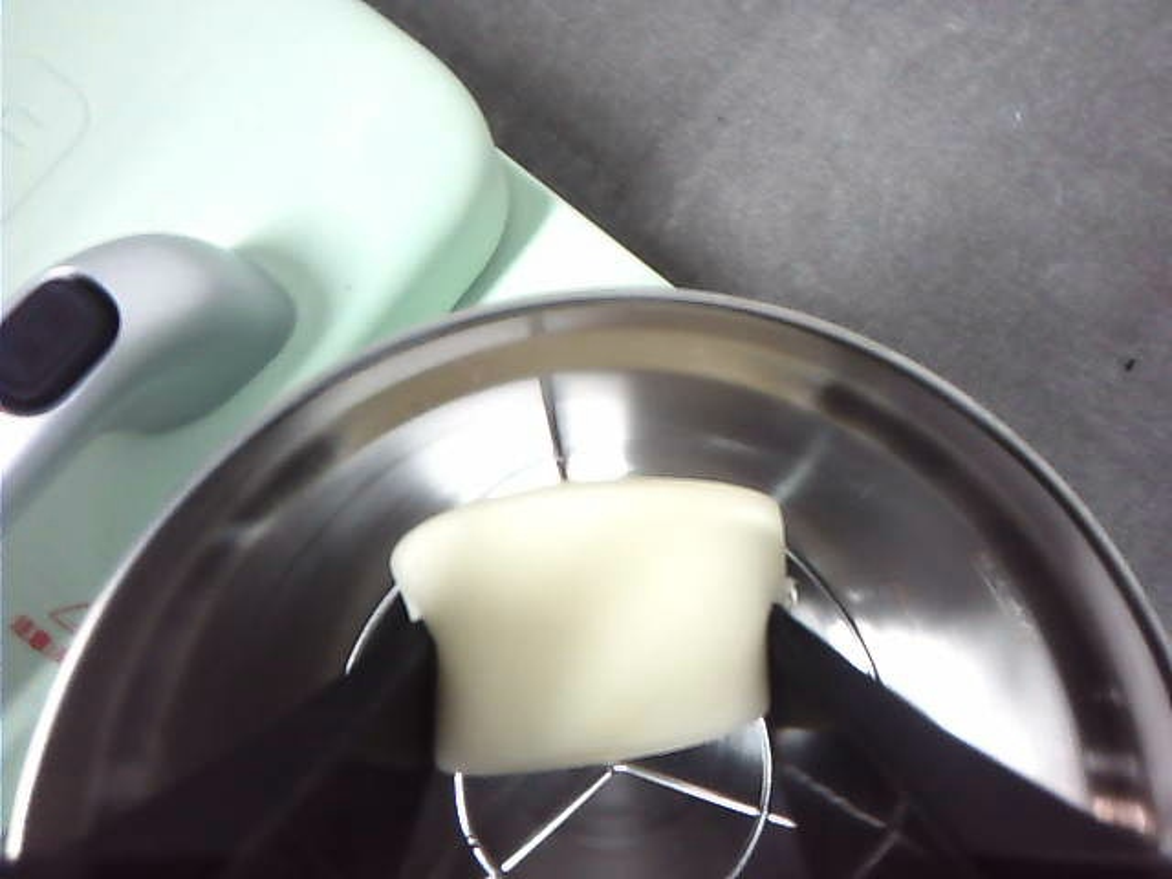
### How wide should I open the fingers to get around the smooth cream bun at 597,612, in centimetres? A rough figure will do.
4 cm

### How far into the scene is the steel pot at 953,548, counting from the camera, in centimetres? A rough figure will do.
12 cm

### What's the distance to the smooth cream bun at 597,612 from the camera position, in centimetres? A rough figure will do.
10 cm

